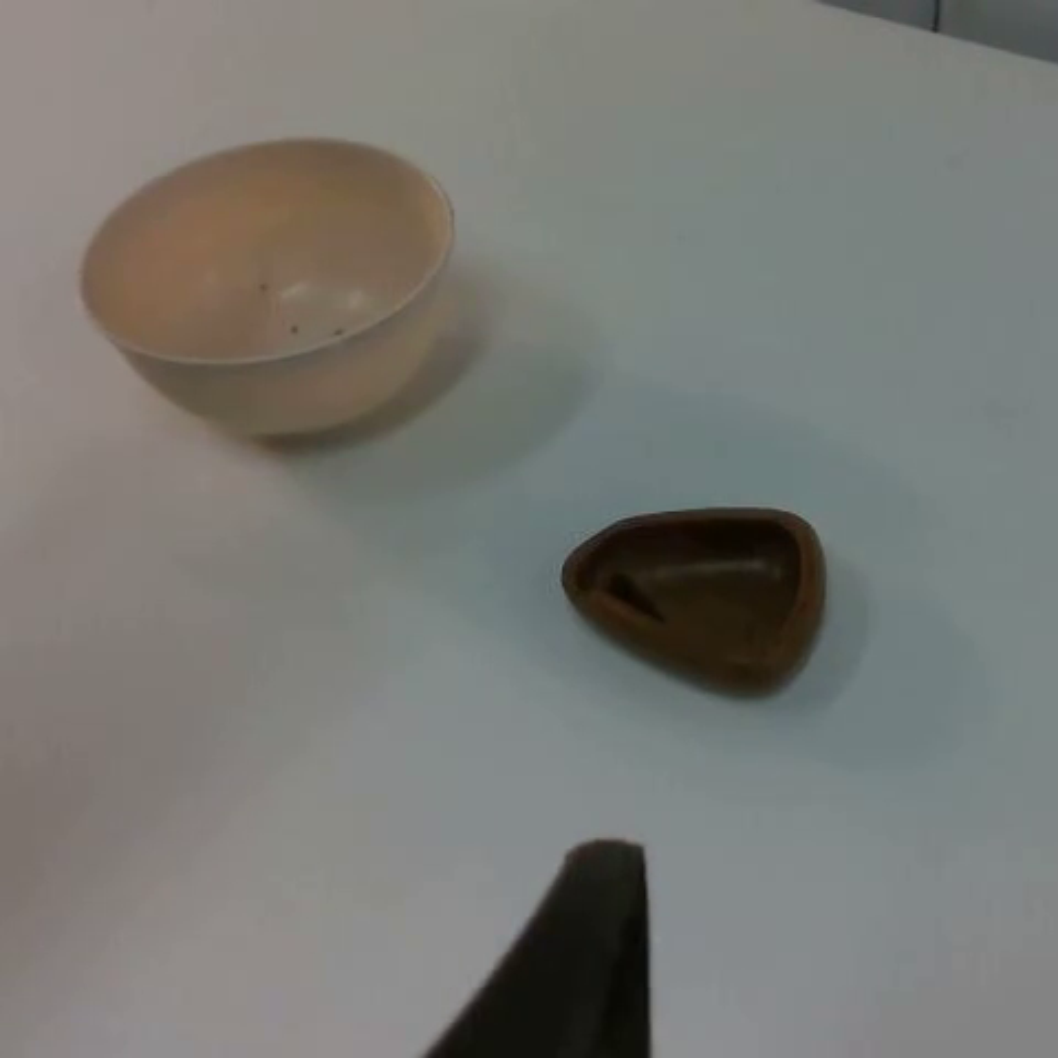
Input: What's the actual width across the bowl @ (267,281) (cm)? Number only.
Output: 13.7
